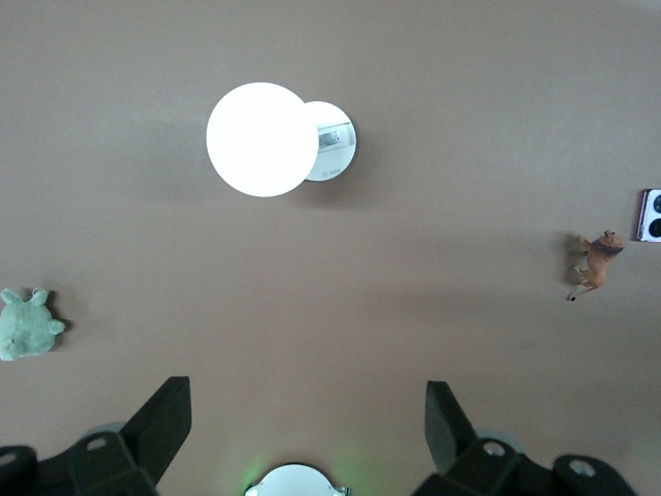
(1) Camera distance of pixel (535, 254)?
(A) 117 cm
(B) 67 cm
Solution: (B)
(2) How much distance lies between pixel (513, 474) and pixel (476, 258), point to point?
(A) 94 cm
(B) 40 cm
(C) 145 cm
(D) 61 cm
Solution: (D)
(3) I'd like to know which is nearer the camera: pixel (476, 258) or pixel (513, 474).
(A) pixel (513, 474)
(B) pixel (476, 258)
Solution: (A)
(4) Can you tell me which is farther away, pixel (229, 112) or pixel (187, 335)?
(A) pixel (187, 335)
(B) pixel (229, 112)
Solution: (A)
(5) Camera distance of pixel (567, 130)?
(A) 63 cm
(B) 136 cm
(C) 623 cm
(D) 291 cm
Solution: (A)
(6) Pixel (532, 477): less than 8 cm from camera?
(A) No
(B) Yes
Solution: (A)
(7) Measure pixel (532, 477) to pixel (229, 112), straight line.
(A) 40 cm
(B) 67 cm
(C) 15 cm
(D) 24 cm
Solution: (A)
